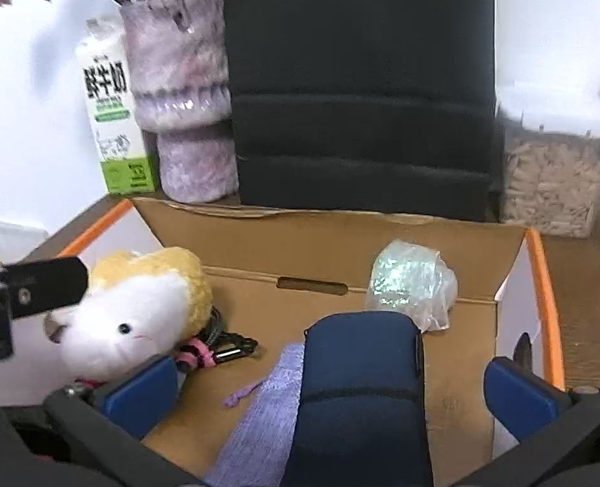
Q: Which one is less deep in the scene, the surface at x=176, y=428 or the surface at x=132, y=52?
A: the surface at x=176, y=428
Q: Let me know the depth of the surface at x=79, y=25. Round it.
A: approx. 61 cm
Q: The surface at x=212, y=109 vs the surface at x=466, y=76: is the first one farther from the camera?
A: yes
Q: Determine whether the surface at x=522, y=281 is positioned at a distance of less than 40 cm from the camera.
A: yes
